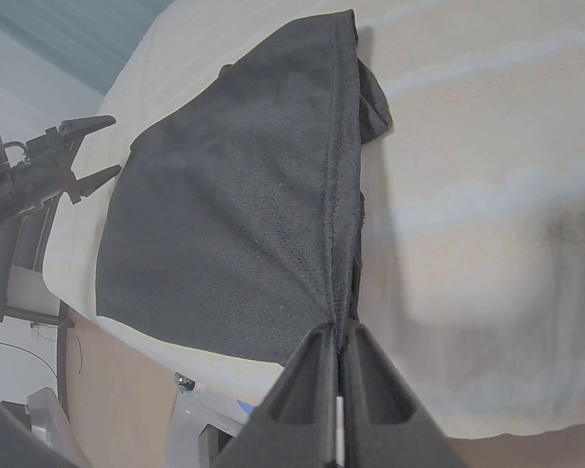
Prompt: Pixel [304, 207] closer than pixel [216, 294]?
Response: yep

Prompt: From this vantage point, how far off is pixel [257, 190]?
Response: about 133 mm

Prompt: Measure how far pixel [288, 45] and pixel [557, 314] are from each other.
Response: about 201 mm

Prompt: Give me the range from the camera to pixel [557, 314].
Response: about 61 mm

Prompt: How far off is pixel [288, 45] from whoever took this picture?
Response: about 142 mm

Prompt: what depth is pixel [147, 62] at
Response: about 564 mm

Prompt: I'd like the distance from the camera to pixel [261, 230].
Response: about 126 mm

